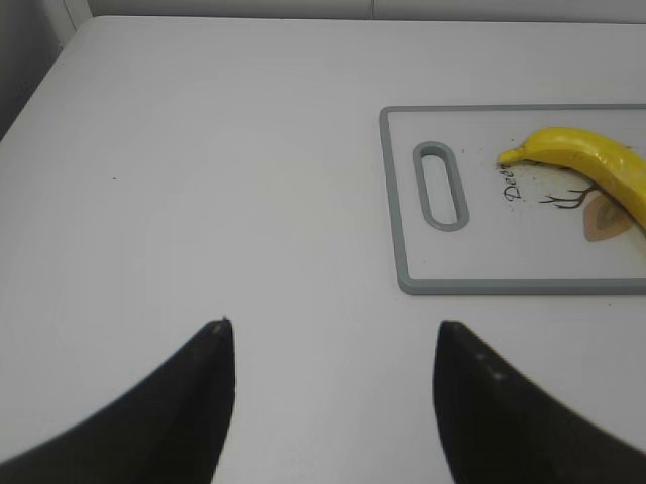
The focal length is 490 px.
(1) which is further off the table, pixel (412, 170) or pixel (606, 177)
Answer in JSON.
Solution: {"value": "pixel (606, 177)"}
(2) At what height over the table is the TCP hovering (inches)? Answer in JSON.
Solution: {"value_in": 8.5}
